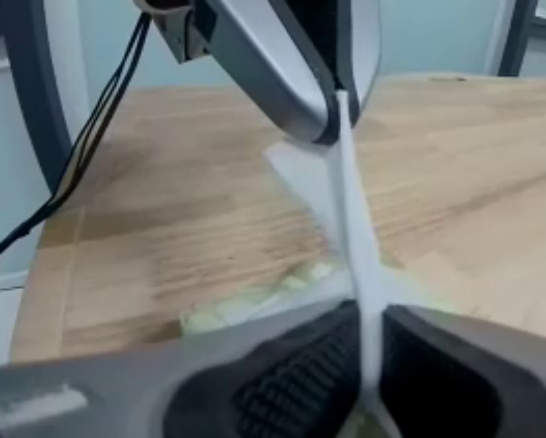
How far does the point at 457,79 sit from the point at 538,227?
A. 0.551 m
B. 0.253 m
A
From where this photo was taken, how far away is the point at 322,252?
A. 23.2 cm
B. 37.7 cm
A
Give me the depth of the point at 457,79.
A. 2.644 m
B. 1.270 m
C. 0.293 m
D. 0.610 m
D
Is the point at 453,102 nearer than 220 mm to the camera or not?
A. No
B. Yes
A
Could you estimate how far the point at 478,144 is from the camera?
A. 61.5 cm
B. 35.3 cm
B
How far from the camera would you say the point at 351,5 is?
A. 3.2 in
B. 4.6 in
B
